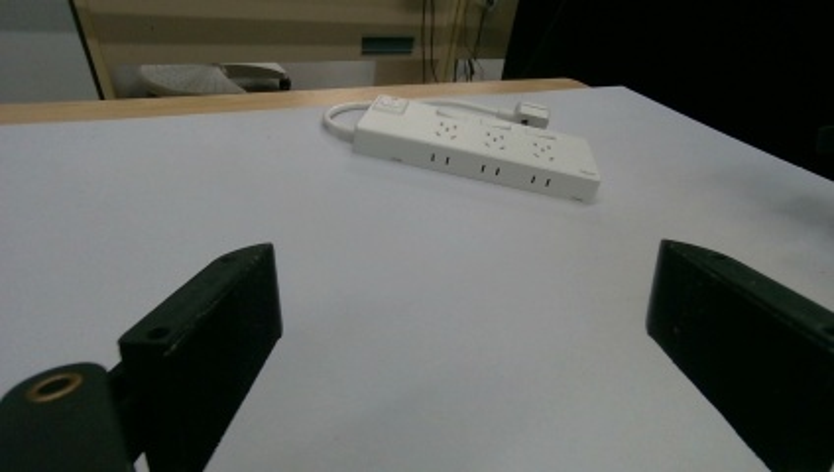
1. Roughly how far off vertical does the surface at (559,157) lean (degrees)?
90
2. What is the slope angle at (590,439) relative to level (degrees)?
0
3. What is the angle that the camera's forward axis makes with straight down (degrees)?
52
